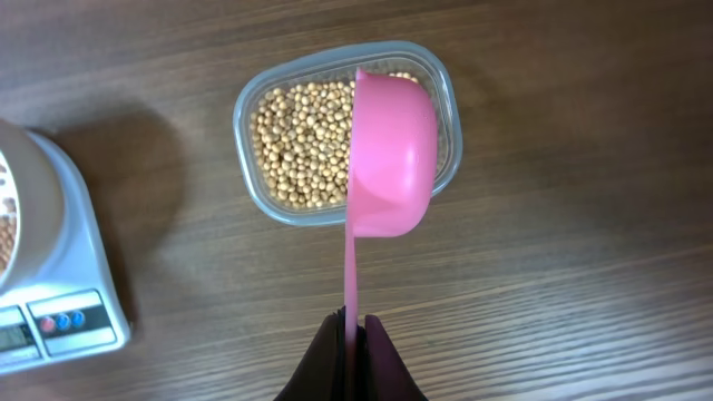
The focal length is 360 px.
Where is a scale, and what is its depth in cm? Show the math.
Location: (62, 321)
Opposite edges: (65, 154), (65, 360)
Apparent span = 360 − 154 = 206 px
True span ≈ 19.0 cm
Distance from the camera = focal length × true span ÷ apparent span = 360 × 19.0 ÷ 206 = 33.2 cm
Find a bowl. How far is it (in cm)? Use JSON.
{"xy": [384, 57], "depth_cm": 26.0}
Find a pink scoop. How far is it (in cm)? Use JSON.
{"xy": [394, 126], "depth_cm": 12.8}
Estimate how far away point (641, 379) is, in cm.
34.3
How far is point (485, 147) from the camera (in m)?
0.329
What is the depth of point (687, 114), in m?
0.326
